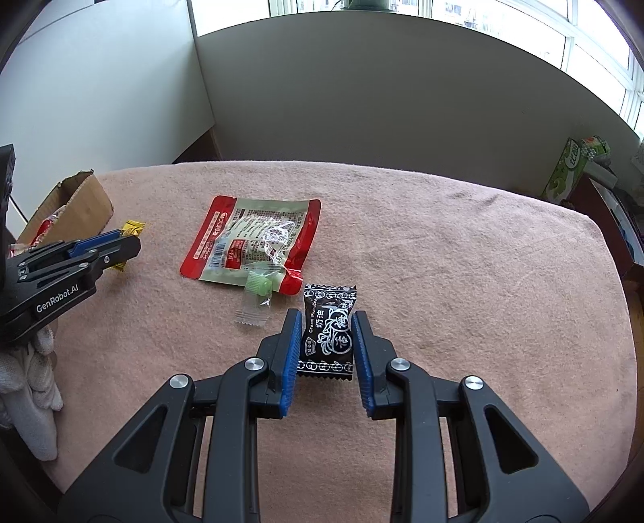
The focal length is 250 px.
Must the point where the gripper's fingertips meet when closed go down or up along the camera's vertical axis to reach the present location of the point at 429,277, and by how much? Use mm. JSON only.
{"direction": "up", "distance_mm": 21}

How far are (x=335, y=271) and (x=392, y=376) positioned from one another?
3.72 inches

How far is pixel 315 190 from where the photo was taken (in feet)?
0.698

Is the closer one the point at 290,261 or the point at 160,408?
the point at 160,408

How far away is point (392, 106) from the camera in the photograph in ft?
1.770

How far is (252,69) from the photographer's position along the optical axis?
52.0cm

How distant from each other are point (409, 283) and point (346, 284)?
41 mm

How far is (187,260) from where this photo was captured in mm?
174

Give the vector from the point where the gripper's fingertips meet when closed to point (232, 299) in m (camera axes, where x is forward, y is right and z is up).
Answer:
(0.024, -0.061, 0.007)

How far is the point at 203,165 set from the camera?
10.18 inches

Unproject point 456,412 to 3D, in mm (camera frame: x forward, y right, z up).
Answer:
(62, 45, -53)

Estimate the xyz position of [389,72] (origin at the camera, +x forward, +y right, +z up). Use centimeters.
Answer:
(46.8, 16.1, 44.0)

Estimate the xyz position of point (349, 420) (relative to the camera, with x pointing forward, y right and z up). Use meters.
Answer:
(0.106, 0.014, -0.085)

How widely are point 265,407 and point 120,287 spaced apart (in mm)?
186

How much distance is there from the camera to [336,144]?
0.669m

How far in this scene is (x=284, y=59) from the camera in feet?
1.602

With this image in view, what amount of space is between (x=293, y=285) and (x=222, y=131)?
2.515 ft

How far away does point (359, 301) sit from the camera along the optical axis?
0.147m

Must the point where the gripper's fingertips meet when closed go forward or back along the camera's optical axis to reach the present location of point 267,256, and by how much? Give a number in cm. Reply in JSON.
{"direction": "forward", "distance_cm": 2.6}

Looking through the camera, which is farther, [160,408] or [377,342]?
[377,342]

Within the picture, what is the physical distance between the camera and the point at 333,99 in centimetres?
56.1

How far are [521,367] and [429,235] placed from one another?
120mm

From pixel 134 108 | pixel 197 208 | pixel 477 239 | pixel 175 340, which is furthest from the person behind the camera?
pixel 134 108

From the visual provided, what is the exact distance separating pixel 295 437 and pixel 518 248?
21.3cm

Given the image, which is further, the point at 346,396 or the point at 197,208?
the point at 197,208

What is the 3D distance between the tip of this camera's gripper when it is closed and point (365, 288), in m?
0.038

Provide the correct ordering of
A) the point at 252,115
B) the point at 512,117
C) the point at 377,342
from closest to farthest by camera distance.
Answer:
the point at 377,342 → the point at 512,117 → the point at 252,115
